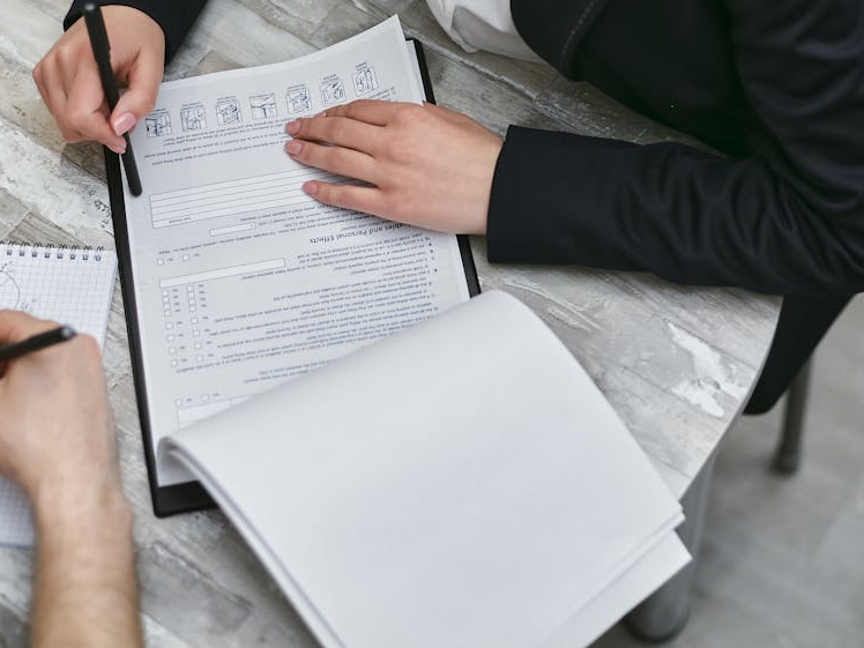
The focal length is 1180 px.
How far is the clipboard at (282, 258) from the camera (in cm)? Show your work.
Edges: (106, 155), (190, 513)
Physical size: about 29.0 cm
Size in pixels = sqrt((190 - 106)^2 + (513 - 155)^2) = 368 px
Depth = focal length * physical size / size in pixels = 1180 * 29.0 / 368 = 93.0 cm
